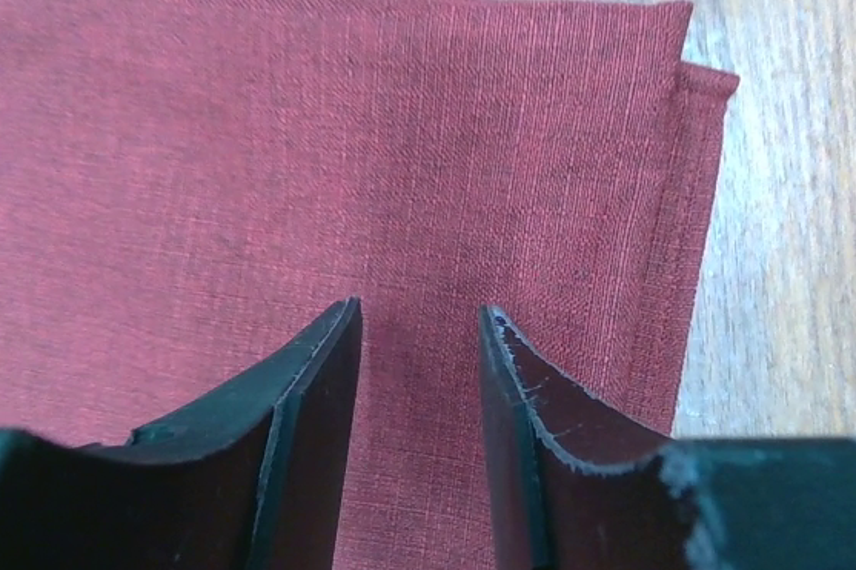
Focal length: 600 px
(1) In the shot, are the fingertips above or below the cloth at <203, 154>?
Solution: The fingertips appear below the cloth at <203, 154> in the shot.
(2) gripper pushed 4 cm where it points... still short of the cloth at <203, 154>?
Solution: yes
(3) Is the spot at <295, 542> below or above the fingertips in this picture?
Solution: The spot at <295, 542> appears below the fingertips in the picture.
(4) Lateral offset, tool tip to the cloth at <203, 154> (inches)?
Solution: Roughly 2.6 in to the left for the cloth at <203, 154>.
